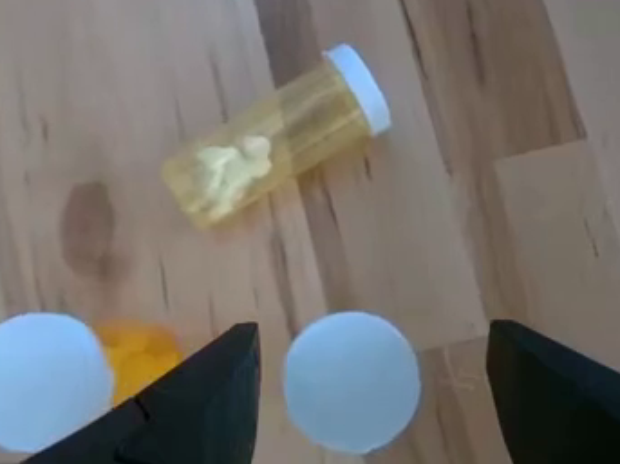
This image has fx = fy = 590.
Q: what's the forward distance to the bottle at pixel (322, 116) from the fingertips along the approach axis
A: The forward offset of the bottle at pixel (322, 116) from the gripper's fingertips along the approach axis is 7.8 cm.
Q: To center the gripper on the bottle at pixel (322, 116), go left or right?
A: With the gripper as reference, the bottle at pixel (322, 116) sits to the left.
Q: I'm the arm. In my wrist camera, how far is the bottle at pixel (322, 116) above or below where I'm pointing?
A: Relative to where the jaws point in the wrist view, the bottle at pixel (322, 116) is 3.0 cm up.
